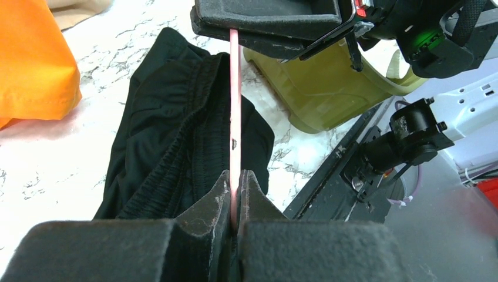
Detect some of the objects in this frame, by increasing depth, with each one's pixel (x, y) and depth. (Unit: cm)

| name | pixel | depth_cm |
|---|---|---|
| orange cloth | [40, 74] | 20.1 |
| black cloth shorts | [171, 145] | 23.3 |
| olive green bin | [322, 92] | 36.9 |

